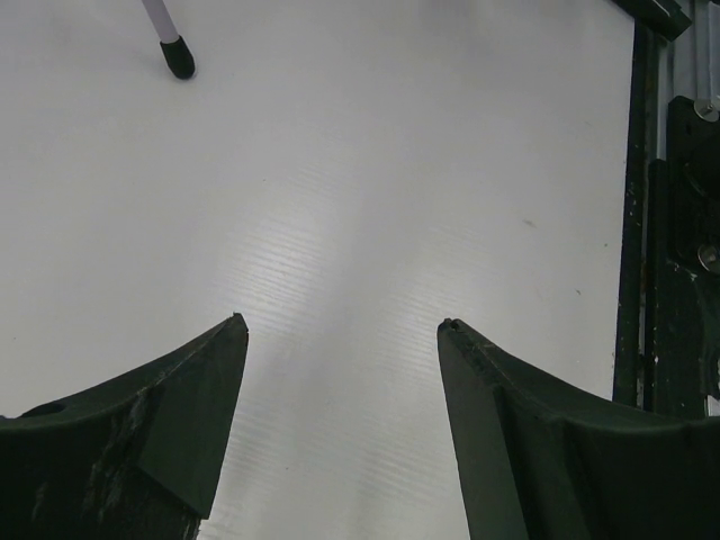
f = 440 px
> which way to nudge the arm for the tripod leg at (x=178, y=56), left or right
left
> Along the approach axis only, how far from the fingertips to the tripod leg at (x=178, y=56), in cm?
25.3
